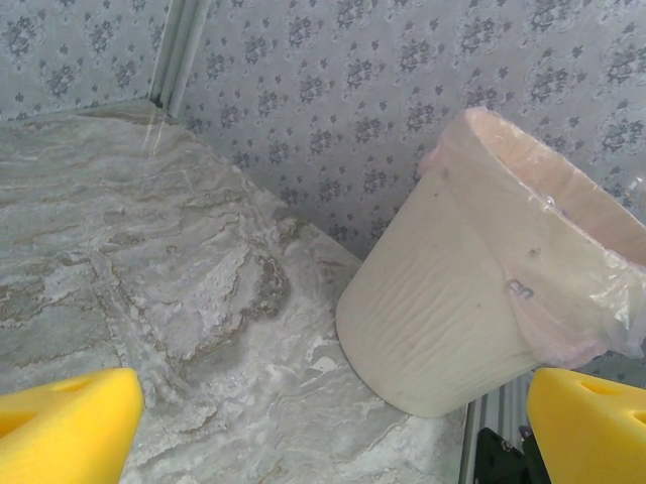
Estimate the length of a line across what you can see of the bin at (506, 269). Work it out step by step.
Actual size ≈ 35.5 cm
Opposite edges: (435, 416), (584, 174)
Size in pixels = √((584 − 435)² + (416 − 174)²) = 284 px
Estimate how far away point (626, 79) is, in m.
0.488
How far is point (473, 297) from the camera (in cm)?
36.4
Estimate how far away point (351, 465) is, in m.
0.402
